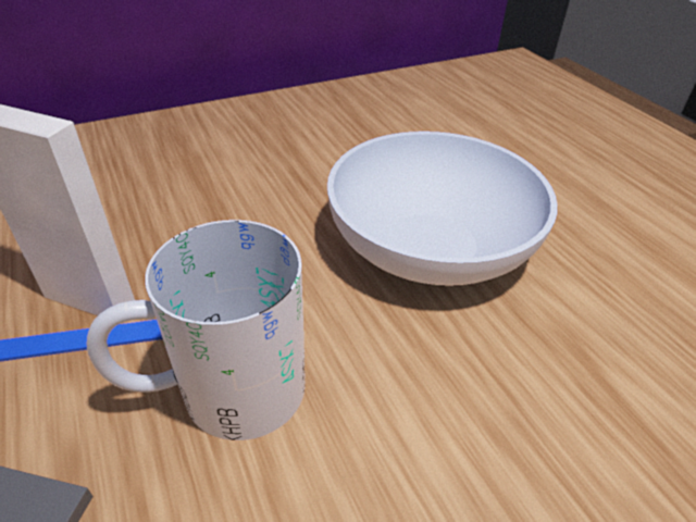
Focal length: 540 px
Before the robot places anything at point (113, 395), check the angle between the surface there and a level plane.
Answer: 0 degrees
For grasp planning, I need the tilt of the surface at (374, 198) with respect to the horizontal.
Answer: 37 degrees
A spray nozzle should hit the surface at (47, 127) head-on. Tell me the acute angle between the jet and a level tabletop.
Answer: 89 degrees
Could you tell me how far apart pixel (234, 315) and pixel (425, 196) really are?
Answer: 22.0 cm
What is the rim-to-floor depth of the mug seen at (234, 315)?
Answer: 9.9 cm
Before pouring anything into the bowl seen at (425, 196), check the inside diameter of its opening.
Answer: 16.7 cm
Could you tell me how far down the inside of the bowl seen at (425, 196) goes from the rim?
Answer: 5.6 cm
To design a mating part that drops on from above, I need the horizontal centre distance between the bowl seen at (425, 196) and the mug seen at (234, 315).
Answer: 20.0 cm
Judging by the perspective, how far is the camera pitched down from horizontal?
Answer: 42 degrees
